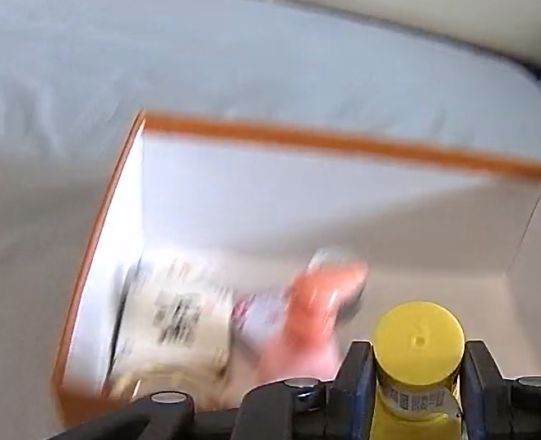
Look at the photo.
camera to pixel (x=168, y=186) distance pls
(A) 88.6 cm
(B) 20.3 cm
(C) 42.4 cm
(C) 42.4 cm

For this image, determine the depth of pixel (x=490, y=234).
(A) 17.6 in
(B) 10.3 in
(A) 17.6 in

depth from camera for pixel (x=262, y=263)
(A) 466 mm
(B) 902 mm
(A) 466 mm

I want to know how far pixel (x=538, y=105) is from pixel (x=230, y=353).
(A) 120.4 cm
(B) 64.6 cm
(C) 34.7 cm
(B) 64.6 cm

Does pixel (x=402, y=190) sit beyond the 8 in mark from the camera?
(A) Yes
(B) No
(A) Yes

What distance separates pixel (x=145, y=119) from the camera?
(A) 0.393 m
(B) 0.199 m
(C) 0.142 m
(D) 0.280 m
(A) 0.393 m

